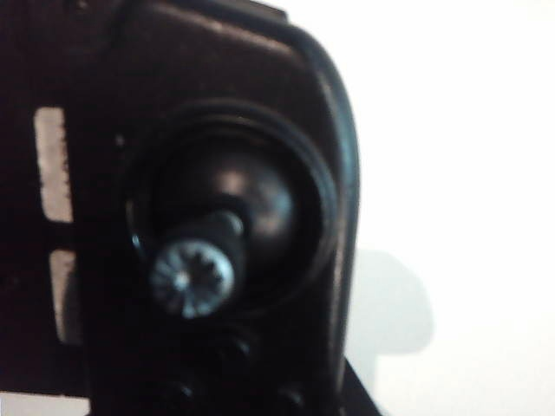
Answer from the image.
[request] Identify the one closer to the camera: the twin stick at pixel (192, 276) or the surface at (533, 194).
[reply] twin stick at pixel (192, 276)
